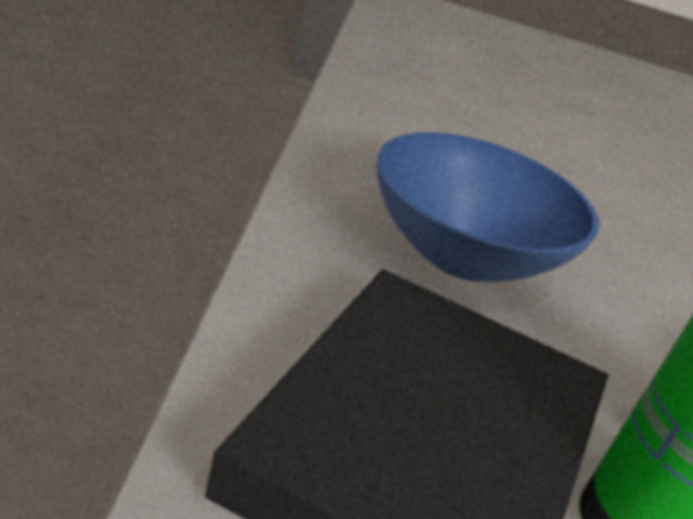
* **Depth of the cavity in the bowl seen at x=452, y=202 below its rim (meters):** 0.042
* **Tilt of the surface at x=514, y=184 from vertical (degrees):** 32
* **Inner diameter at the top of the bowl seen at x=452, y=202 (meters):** 0.115
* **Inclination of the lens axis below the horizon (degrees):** 31
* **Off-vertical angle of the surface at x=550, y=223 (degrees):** 38
